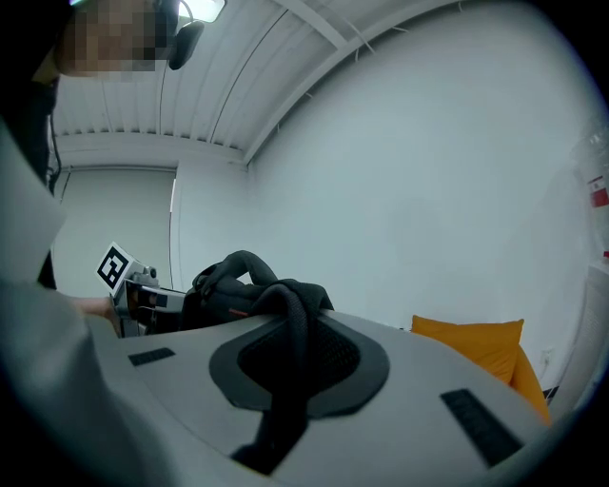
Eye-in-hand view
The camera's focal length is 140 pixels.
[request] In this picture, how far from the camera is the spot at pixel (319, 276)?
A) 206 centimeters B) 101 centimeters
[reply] B
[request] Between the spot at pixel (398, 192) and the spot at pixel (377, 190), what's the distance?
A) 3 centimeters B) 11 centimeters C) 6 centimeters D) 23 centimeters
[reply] B
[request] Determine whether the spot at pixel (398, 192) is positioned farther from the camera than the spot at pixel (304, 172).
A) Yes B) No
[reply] B
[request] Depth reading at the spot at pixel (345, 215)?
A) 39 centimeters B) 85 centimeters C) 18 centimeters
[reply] B
